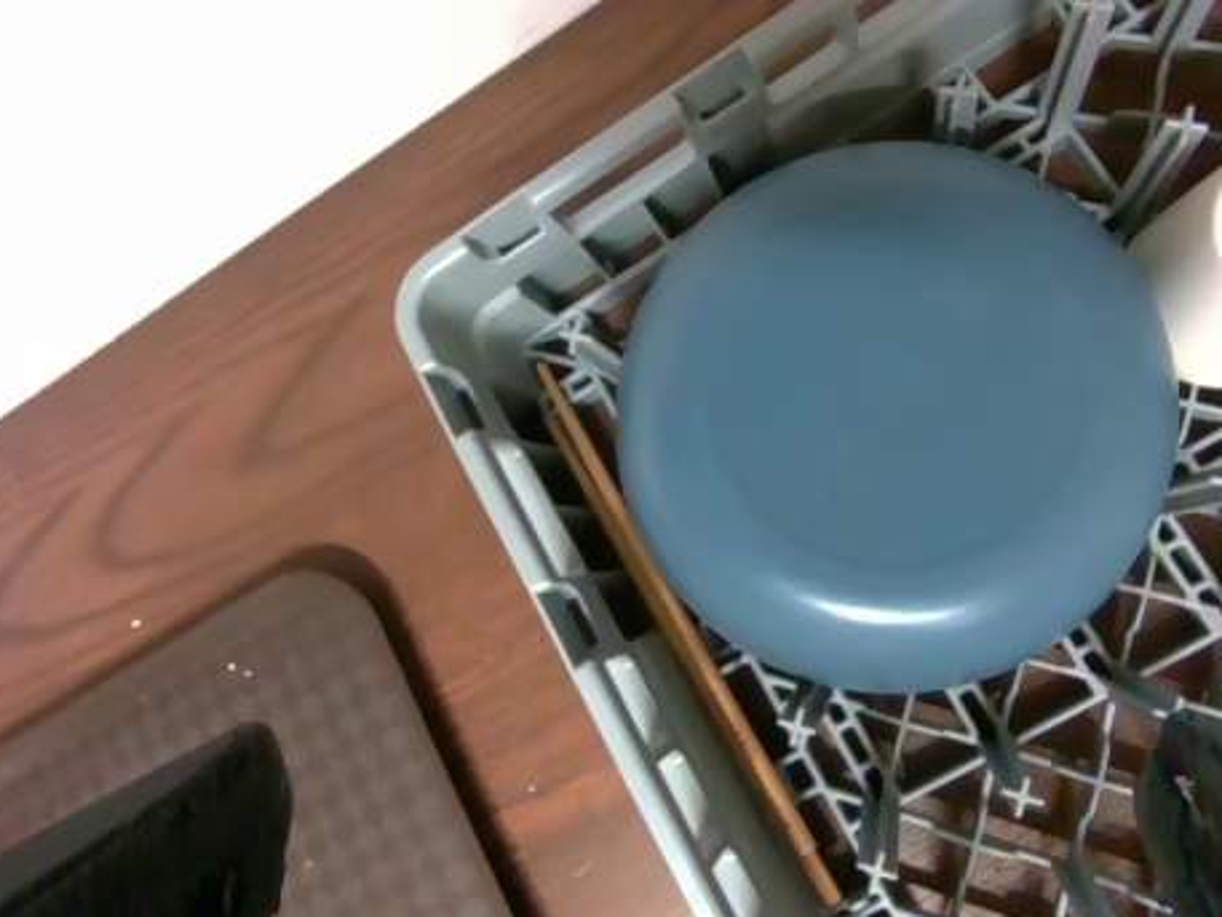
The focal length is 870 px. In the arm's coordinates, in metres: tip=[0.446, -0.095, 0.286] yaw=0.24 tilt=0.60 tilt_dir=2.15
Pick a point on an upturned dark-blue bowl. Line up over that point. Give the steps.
Upturned dark-blue bowl: at (894, 402)
Spot straight below the gripper: (837, 661)
Error right in the picture ≈ 0.020 m
Error up in the picture ≈ 0.082 m
Picture right, in the arm's axes = (cos(yaw), sin(yaw)) = (cos(0.24), sin(0.24)) = (0.971, 0.238)
Picture up, in the arm's axes = (-sin(yaw), cos(yaw)) = (-0.238, 0.971)
Move = error right * picture right + error up * picture up = 0.020 * (0.971, 0.238) + 0.082 * (-0.238, 0.971) = (0.000, 0.084) m
Goal = tip + move = (0.446, -0.095) + (0.000, 0.084) = (0.446, -0.011) m
Length of the move = sqrt(0.000^2 + 0.084^2) = 0.084 m
Lined up already (within 0.02 m)? 0.084 >= 0.02, so no
